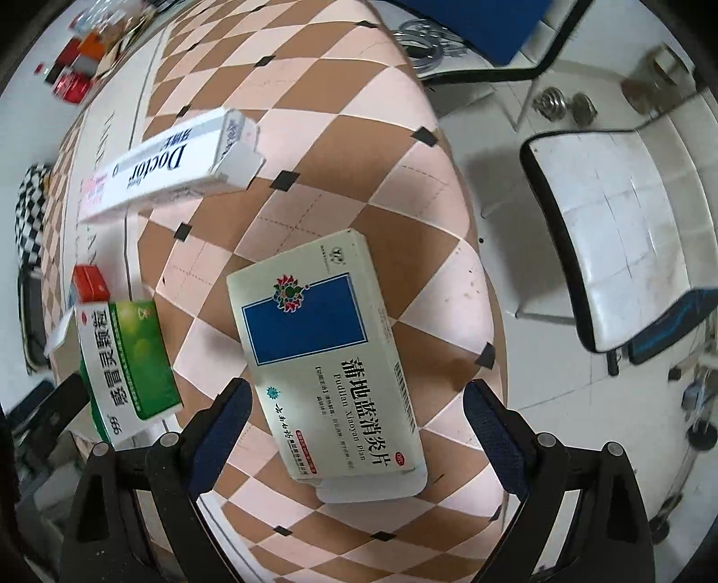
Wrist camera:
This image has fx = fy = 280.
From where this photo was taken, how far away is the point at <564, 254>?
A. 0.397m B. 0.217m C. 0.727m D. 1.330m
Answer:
A
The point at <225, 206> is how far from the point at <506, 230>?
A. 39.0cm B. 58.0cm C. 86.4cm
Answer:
C
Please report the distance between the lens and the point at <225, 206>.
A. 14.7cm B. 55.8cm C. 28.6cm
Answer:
A
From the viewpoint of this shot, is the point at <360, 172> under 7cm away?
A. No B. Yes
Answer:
A
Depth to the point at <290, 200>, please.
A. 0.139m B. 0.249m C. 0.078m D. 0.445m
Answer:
A
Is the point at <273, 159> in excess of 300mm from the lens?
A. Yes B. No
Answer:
B
